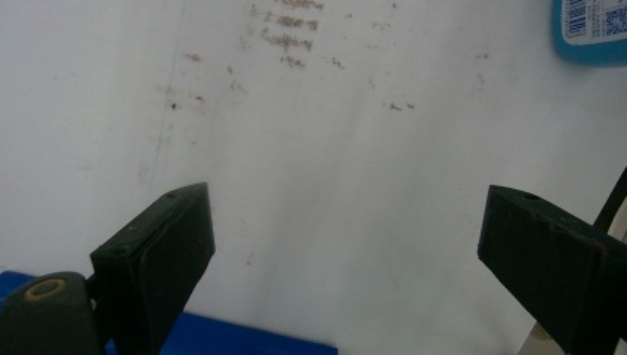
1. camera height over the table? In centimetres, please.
20.4
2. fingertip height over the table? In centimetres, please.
9.7
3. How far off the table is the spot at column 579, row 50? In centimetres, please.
1.9
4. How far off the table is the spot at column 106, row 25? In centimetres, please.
0.0
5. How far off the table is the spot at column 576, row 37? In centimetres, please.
2.0
